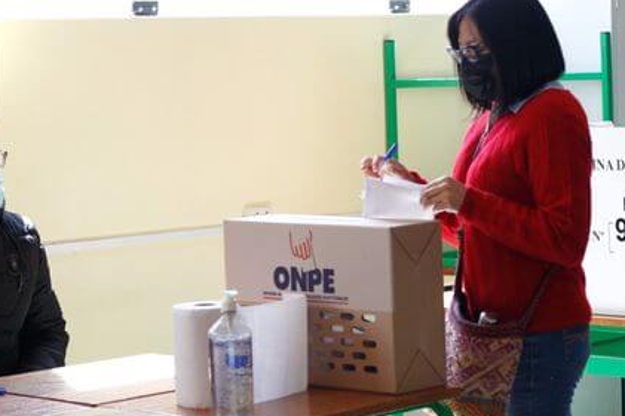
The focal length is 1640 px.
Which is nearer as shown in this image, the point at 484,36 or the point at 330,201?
the point at 484,36

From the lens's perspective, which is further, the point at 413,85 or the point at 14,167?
the point at 413,85

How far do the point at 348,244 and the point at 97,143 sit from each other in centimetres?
170

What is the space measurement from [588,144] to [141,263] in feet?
6.15

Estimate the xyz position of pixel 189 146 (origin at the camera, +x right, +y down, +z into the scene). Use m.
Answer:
(-0.36, -0.18, 4.78)

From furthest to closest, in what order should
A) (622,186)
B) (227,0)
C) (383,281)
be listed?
(227,0)
(622,186)
(383,281)

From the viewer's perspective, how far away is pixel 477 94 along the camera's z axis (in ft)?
10.6

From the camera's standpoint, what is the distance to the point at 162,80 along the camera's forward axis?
4.72 meters

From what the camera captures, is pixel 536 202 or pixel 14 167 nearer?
pixel 536 202

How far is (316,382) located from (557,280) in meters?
0.51

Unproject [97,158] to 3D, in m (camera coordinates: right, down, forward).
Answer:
(-0.60, -0.14, 4.57)

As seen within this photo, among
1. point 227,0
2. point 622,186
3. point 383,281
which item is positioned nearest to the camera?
point 383,281

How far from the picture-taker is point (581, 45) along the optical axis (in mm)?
5451

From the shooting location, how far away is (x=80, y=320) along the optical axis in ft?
14.8

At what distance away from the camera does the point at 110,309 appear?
4.59 metres

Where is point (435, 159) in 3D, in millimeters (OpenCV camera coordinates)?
(414, -162, 5486)

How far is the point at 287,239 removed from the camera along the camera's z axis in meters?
3.15

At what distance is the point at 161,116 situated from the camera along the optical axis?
4.71 meters

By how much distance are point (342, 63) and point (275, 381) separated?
7.63 feet

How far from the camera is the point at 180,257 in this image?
477 cm

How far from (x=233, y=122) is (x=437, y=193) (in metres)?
1.92

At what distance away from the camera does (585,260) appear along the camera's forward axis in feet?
13.9

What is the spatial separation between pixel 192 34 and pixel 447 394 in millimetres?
2003
